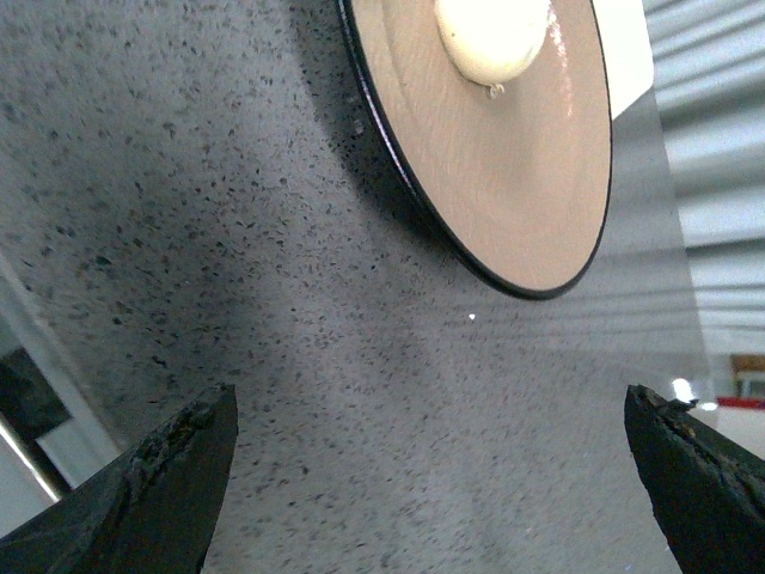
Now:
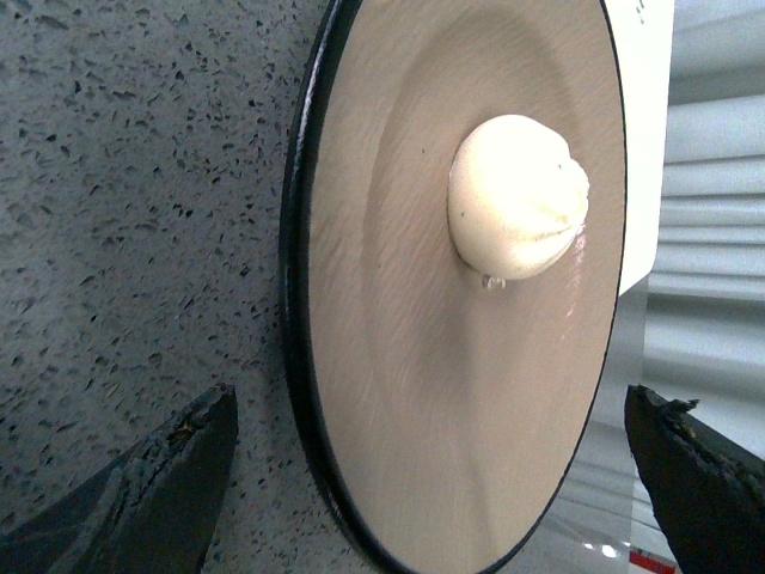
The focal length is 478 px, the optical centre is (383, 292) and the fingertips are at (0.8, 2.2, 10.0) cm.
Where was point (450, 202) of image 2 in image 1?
[440, 28]
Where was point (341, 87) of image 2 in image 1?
out of view
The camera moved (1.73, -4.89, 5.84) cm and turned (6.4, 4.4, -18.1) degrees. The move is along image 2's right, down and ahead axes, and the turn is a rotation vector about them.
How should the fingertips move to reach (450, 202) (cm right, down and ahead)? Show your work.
In image 1: (440, 28)
Lens distortion: small
Without the rotation = (440, 28) rotated by (-6.4, -4.4, 18.1) degrees = (468, 118)
Parallax in y = 118 - 202 = -84 px
Pixels from centre = 118 - 292 = -174 px
Depth = (focal length * move down - pixels from centre * move ahead) / parallax = (478 * (-4.89) - (-174) * 5.84) / (-84) = (-2337.42 - (-1016.16)) / (-84) = -1321.26 / (-84) = 15.7 cm
Right of the camera = (x - centre x) * depth / focal length = (450 - 383) * 15.7 / 478 = 2.2 cm
Down from the camera = (y - centre y) * depth / focal length = (202 - 292) * 15.7 / 478 = -3.0 cm
Offset = (right, down, depth) - fingertips = (2.2, -3.0, 15.7) - (0.8, 2.2, 10.0) = (1.4, -5.2, 5.7) cm
Is that point where the fingertips would close? no
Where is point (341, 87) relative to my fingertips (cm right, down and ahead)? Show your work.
In image 1: out of view, so can't triangulate
Estimated depth ~ 8.9 cm
Right of the camera = (x - centre x) * depth / focal length = (341 - 383) * 8.9 / 478 = -0.8 cm
Down from the camera = (y - centre y) * depth / focal length = (87 - 292) * 8.9 / 478 = -3.8 cm
Offset = (right, down, depth) - fingertips = (-0.8, -3.8, 8.9) - (0.8, 2.2, 10.0) = (-1.6, -6.0, -1.1) cm
Is that point where the fingertips would close? no
